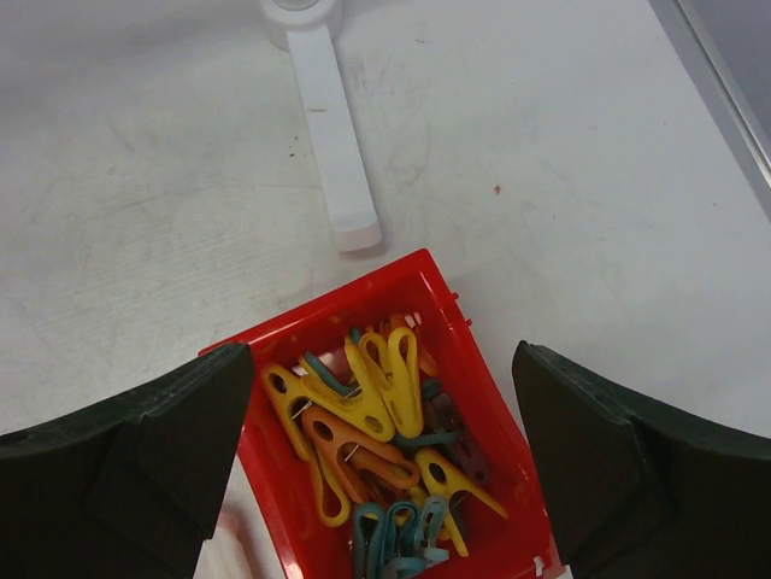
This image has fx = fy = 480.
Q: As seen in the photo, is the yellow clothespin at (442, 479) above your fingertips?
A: no
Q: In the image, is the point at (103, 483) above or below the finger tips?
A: below
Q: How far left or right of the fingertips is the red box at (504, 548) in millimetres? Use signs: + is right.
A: 66
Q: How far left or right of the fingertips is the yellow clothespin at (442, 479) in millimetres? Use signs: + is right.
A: 35
